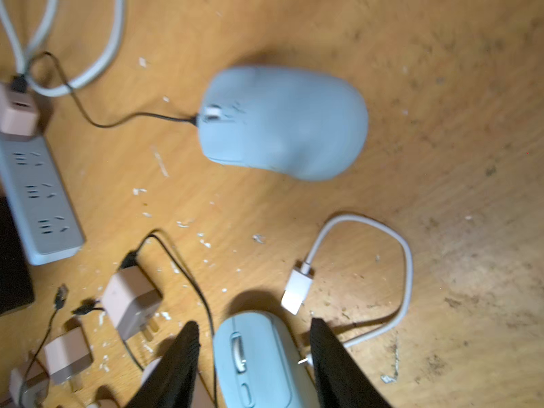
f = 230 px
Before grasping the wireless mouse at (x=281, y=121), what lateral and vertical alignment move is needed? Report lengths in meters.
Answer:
0.016 meters to the right and 0.069 meters up to line up with the wireless mouse at (x=281, y=121).
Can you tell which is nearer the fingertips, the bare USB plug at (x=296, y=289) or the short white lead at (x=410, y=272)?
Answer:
Go with the bare USB plug.
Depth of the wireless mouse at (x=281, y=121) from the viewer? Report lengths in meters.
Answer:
The depth is 0.120 meters.
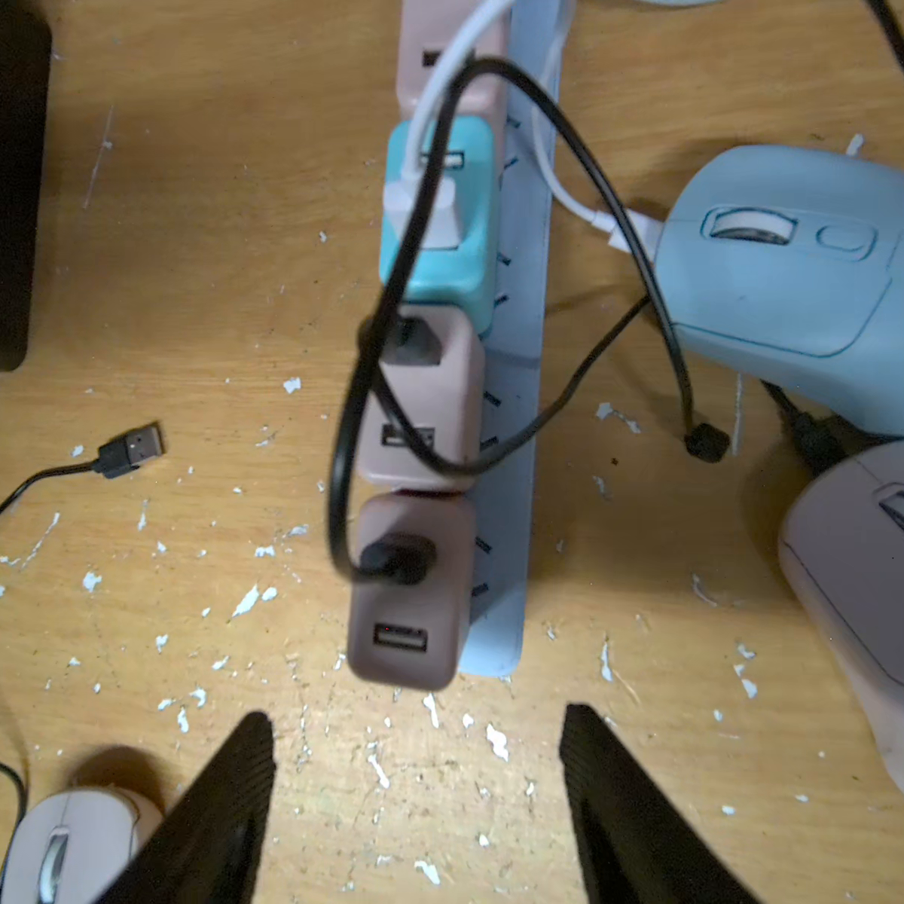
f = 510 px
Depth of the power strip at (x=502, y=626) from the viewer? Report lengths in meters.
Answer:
The depth is 0.152 meters.
